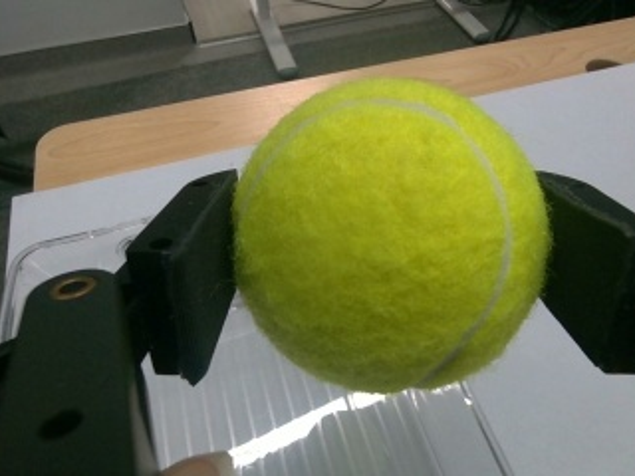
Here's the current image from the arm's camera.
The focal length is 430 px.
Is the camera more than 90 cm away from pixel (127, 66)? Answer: Yep.
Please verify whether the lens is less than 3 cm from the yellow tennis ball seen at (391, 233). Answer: Nope.
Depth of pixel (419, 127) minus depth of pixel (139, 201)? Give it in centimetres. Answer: -22.9 cm.
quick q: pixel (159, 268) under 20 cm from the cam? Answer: Yep.
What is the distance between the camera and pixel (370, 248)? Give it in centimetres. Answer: 7.8 cm.
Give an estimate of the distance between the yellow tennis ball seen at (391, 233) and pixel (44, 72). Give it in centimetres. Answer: 189.3 cm.
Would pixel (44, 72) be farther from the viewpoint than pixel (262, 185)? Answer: Yep.
